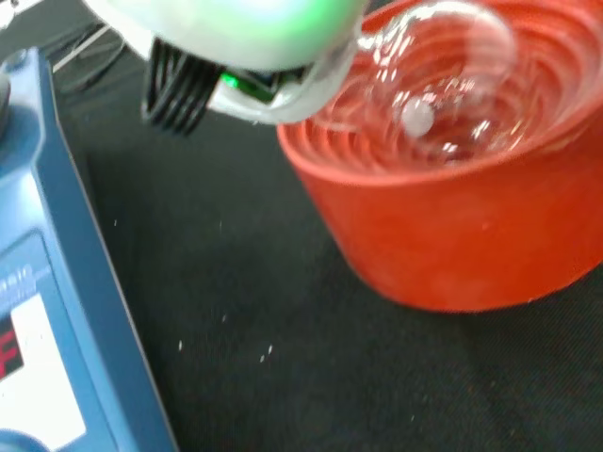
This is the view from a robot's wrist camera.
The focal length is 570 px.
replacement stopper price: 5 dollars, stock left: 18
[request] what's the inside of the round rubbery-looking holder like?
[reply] ringed with concentric ridges
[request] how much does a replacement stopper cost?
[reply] a replacement stopper costs 5 dollars.
[request] How far is the point at column 48, row 312 from me, looking through this camera (millimetres)? Number only.
[reply] 141
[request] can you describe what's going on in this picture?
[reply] a clear glass piece is sitting in a red, ridged holder on a black surface dotted with small pale specks. part of a blue device is on the left, and a white piece of equipment with a green glow hangs in at the top.
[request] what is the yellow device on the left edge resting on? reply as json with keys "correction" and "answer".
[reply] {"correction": "the device on the left edge is blue, not yellow", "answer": "a black surface"}
[request] Depth reading at the point at column 451, row 227 (millimetres)? Number only.
[reply] 132
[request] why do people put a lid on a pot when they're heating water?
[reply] a lid keeps the heat and steam in, so the water boils faster.
[request] Estimate the distance from the camera to the point at column 310, row 329. Give it in millimetres. Number only.
[reply] 171
